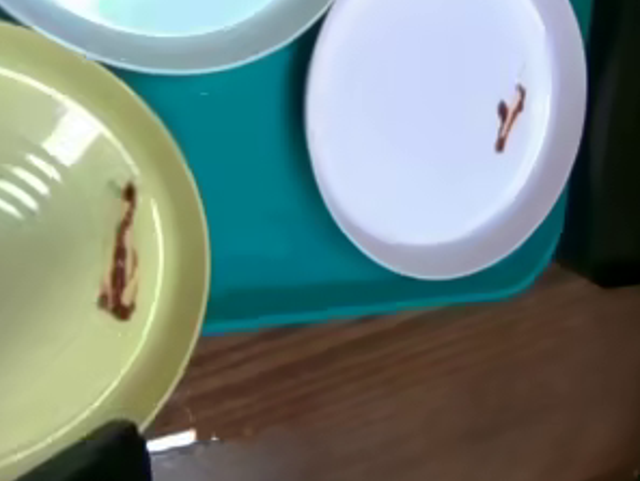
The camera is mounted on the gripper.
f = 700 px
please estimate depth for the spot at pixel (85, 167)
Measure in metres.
0.303

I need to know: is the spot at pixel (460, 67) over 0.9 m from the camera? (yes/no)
No.

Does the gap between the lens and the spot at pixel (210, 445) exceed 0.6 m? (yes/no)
No.

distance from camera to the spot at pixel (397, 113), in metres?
0.373

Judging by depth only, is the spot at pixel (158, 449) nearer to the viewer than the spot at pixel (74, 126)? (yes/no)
No.

